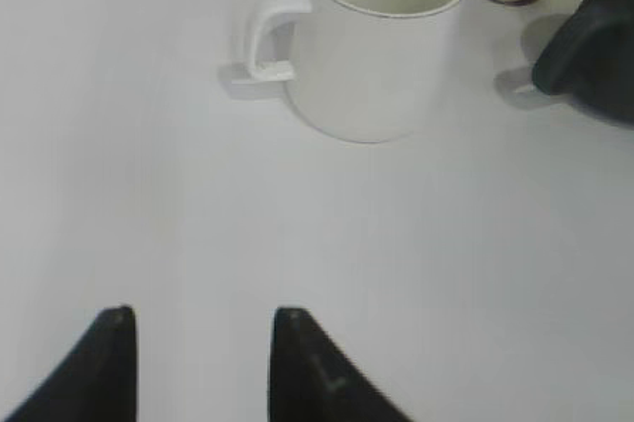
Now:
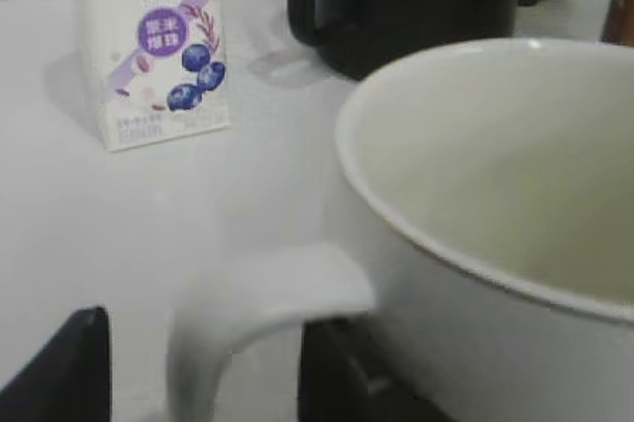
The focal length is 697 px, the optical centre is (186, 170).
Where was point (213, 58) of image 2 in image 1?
out of view
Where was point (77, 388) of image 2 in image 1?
on the gripper
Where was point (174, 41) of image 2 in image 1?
out of view
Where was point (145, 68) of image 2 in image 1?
out of view
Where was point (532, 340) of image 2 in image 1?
[347, 21]
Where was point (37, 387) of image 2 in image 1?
on the gripper
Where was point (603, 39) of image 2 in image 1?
out of view
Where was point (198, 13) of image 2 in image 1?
out of view
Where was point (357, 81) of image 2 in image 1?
out of view
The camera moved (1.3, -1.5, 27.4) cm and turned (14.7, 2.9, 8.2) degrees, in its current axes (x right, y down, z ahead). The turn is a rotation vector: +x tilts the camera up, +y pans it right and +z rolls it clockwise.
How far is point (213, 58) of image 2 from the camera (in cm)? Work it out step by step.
Match in image 1: out of view, so can't triangulate
Depth ≈ 27.1 cm
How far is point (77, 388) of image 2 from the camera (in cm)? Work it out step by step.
Match in image 1: it moves with the camera, so can't triangulate
Depth ≈ 9.4 cm
